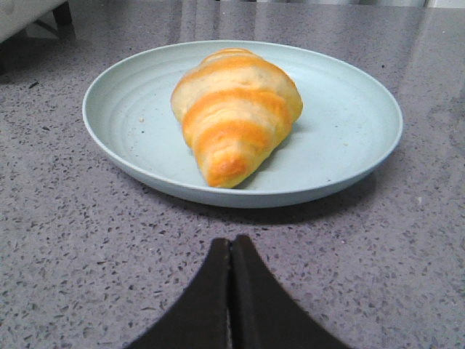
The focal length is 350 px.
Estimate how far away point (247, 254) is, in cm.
9.9
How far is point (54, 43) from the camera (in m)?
0.366
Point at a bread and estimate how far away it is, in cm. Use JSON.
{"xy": [236, 112], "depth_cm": 19.6}
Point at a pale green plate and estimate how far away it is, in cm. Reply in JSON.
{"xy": [349, 155], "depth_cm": 22.2}
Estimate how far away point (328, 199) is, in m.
0.194
